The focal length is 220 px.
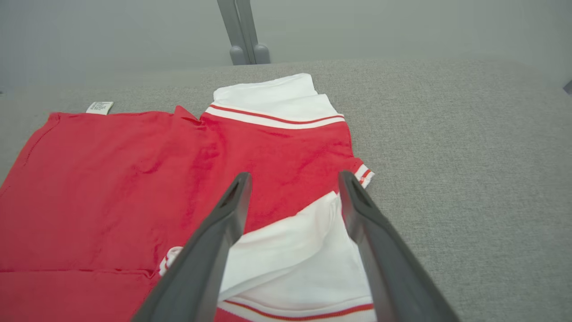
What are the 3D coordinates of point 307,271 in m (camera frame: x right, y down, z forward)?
(0.015, 0.077, 0.151)

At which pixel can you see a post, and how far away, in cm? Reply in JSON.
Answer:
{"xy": [243, 36], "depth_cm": 58.0}

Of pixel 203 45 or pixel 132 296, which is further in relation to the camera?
pixel 203 45

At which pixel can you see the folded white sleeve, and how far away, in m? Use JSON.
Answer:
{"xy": [290, 250], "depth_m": 0.151}

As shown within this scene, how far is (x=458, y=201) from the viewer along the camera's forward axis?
197mm

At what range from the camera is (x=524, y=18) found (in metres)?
0.49

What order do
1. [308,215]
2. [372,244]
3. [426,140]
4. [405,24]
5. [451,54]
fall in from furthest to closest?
1. [451,54]
2. [405,24]
3. [426,140]
4. [308,215]
5. [372,244]

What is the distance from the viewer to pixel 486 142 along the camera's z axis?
0.23m

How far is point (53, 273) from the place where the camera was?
0.616ft

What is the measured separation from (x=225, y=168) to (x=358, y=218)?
171 millimetres

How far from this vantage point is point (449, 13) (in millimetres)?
502

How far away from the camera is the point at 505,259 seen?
170mm

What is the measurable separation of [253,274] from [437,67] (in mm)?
363

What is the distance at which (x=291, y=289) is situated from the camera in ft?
0.49

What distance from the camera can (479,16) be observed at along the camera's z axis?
50.1 cm

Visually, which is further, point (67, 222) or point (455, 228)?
point (67, 222)

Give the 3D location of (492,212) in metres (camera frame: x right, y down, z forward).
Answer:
(0.185, 0.048, 0.190)

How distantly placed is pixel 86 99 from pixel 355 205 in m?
0.42

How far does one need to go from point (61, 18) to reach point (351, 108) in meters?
0.80
